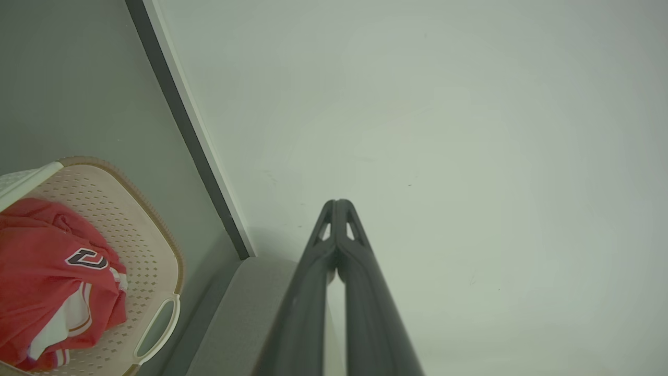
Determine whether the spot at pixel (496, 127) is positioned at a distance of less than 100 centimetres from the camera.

Yes.

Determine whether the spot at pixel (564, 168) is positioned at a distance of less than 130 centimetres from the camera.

Yes.

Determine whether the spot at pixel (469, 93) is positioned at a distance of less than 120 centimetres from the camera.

Yes.

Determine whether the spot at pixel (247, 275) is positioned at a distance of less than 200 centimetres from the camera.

Yes.

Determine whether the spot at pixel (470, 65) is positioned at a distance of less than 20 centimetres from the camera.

No.

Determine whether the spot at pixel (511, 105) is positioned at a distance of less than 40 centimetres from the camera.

No.

